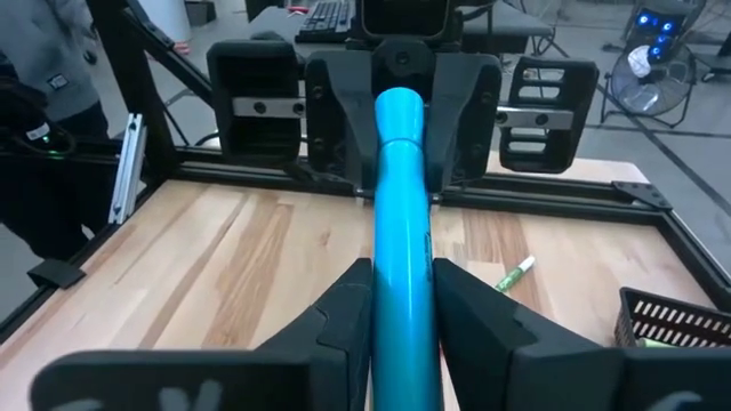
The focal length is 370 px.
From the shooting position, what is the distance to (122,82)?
18.68 inches

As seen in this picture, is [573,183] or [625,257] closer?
[625,257]

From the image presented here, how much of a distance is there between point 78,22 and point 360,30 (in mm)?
945

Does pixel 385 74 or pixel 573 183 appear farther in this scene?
pixel 573 183

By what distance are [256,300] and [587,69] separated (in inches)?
14.01

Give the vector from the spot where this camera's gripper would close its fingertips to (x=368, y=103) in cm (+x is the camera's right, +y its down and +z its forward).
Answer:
(-1.0, -5.9, 3.7)

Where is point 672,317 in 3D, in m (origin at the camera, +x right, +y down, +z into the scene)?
(0.291, 0.106, 0.349)

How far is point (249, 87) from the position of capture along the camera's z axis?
19.0 cm

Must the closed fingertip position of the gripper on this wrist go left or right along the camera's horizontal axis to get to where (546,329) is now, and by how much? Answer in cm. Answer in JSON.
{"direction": "right", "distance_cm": 2.1}

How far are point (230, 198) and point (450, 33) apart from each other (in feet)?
1.413

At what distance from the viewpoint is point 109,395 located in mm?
37

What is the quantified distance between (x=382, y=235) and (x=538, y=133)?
0.441 feet

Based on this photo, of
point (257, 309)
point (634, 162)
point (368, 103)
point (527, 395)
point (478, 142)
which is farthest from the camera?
point (634, 162)

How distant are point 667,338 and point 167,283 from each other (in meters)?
0.520

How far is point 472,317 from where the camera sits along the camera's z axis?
7.4 cm

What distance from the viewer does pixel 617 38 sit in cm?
414.6

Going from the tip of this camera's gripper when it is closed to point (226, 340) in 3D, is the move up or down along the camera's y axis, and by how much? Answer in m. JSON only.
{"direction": "down", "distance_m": 0.111}

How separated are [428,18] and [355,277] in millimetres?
151

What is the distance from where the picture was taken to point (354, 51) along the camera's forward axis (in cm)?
16.5

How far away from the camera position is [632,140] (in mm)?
2630

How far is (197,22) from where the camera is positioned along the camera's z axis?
3943mm

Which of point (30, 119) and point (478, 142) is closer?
point (478, 142)

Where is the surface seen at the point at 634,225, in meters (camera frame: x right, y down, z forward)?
(0.374, 0.026, 0.512)

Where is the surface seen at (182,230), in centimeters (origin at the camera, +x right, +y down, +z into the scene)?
(-24.1, 3.0, 48.1)

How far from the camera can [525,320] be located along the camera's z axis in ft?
0.221

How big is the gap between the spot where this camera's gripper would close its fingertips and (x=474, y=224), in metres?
0.419

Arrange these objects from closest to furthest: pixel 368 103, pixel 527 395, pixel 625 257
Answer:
pixel 527 395 → pixel 368 103 → pixel 625 257
